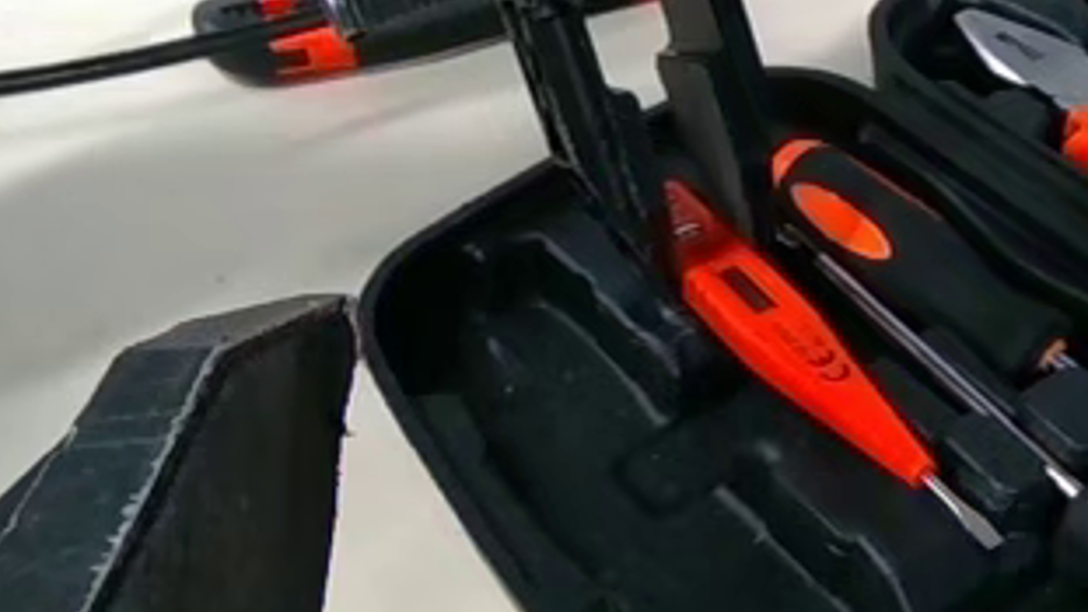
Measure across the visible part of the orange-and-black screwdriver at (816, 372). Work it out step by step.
Actual size ≈ 9.5 cm
Edges: (673, 229), (992, 548)
Size in pixels = √((992 − 673)² + (548 − 229)²) = 451 px
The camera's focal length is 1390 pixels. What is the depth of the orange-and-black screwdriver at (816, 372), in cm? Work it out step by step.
Distance from the camera = focal length × actual size ÷ size in pixels = 1390 × 9.5 ÷ 451 = 29.3 cm
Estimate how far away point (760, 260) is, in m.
0.300
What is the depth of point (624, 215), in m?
0.292
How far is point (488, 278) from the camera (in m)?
0.313
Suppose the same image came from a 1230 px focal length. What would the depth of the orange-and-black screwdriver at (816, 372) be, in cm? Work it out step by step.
Distance from the camera = focal length × actual size ÷ size in pixels = 1230 × 9.5 ÷ 451 = 25.9 cm
